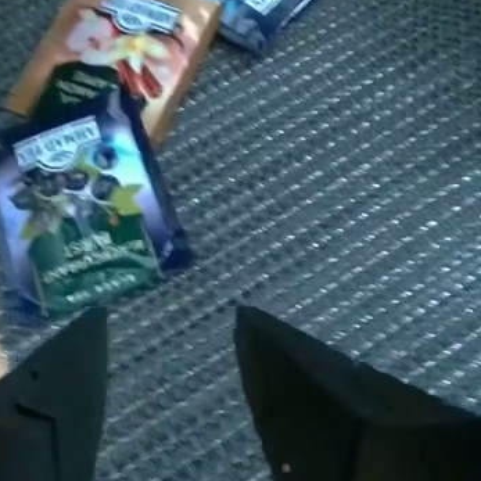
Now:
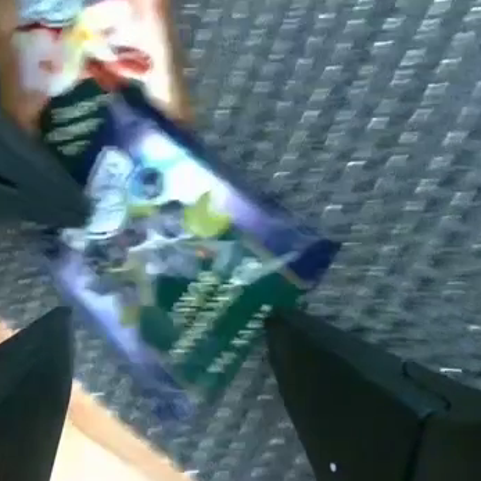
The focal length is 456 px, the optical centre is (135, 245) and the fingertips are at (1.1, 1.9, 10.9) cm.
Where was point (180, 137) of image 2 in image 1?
[141, 144]
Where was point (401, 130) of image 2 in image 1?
[270, 219]
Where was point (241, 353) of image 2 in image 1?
[94, 298]
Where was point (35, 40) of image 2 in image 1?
[94, 21]
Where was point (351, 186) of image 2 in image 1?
[228, 231]
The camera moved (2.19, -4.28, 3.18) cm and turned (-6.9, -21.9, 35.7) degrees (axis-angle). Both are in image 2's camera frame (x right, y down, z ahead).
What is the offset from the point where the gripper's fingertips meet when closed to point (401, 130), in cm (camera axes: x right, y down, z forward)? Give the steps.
Same point in image 1: (270, 219)
Lens distortion: small
Without the rotation = (270, 219) rotated by (6.9, 21.9, -35.7) degrees = (416, 2)
Parallax in y = 2 − 130 = -128 px
Pixels from centre = 2 − 245 = -243 px
Depth = (focal length × move down − pixels from centre × move ahead) / parallax = (456 × (-4.28) − (-243) × 3.18) / (-128) = (-1951.68 − (-772.74)) / (-128) = -1178.94 / (-128) = 9.2 cm
Right of the camera = (x − centre x) × depth / focal length = (401 − 135) × 9.2 / 456 = 5.4 cm
Down from the camera = (y − centre y) × depth / focal length = (130 − 245) × 9.2 / 456 = -2.3 cm
From the fingertips = (right, down, depth) − fingertips = (5.4, -2.3, 9.2) − (1.1, 1.9, 10.9) = (4.3, -4.2, -1.7) cm
Between the fingers? no
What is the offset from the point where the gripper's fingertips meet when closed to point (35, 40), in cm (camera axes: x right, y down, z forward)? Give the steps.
Same point in image 1: (94, 21)
Lens distortion: small
Without the rotation = (94, 21) rotated by (6.9, 21.9, -35.7) degrees = (114, -26)
Parallax in x = 114 − 35 = 79 px
Pixels from centre = 114 − 135 = -21 px
Depth = (focal length × move right − pixels from centre × move ahead) / parallax = (456 × 2.19 − (-21) × 3.18) / 79 = (998.64 − (-66.78)) / 79 = 1065.42 / 79 = 13.5 cm
Right of the camera = (x − centre x) × depth / focal length = (35 − 135) × 13.5 / 456 = -3.0 cm
Down from the camera = (y − centre y) × depth / focal length = (40 − 245) × 13.5 / 456 = -6.1 cm
From the fingertips = (right, down, depth) − fingertips = (-3.0, -6.1, 13.5) − (1.1, 1.9, 10.9) = (-4.1, -8.0, 2.6) cm
Between the fingers? no
